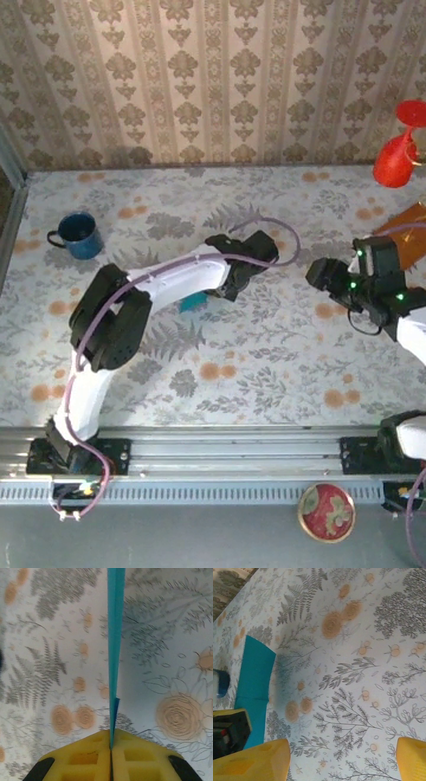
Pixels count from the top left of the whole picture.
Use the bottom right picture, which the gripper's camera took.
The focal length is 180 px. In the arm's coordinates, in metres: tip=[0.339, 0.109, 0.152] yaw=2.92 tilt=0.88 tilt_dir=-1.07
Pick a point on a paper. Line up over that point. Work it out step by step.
Paper: pixel (256, 681)
Where the gripper would land: (419, 726)
Error right in the picture ≈ -0.247 m
Error up in the picture ≈ 0.071 m
Picture right, in the arm's axes = (cos(yaw), sin(yaw)) = (cos(2.92), sin(2.92)) = (-0.976, 0.220)
Picture up, in the arm's axes = (-sin(yaw), cos(yaw)) = (-0.220, -0.976)
Move = error right × picture right + error up × picture up = -0.247 × (-0.976, 0.220) + 0.071 × (-0.220, -0.976) = (0.225, -0.124) m
New position = tip + move = (0.339, 0.109) + (0.225, -0.124) = (0.564, -0.015) m
Distance to move = √(0.225² + (-0.124)²) = 0.257 m
Lined up before moving (within 0.02 m)? 0.257 ≥ 0.02, so no
